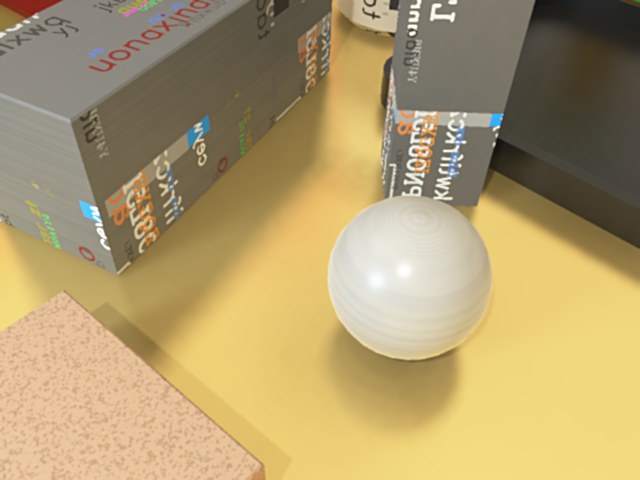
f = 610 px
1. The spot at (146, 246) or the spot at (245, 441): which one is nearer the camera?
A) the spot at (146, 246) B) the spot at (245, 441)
B) the spot at (245, 441)
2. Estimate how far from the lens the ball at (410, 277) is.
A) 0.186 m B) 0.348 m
A) 0.186 m
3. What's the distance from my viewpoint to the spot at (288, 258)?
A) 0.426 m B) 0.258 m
B) 0.258 m
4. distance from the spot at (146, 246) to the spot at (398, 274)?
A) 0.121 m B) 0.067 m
A) 0.121 m
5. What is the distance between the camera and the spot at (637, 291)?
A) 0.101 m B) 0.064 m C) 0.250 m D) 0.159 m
C) 0.250 m
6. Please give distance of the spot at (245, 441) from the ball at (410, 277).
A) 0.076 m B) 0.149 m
A) 0.076 m
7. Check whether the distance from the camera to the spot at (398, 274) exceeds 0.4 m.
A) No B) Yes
A) No
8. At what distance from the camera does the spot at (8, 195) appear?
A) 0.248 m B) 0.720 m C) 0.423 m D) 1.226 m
A) 0.248 m
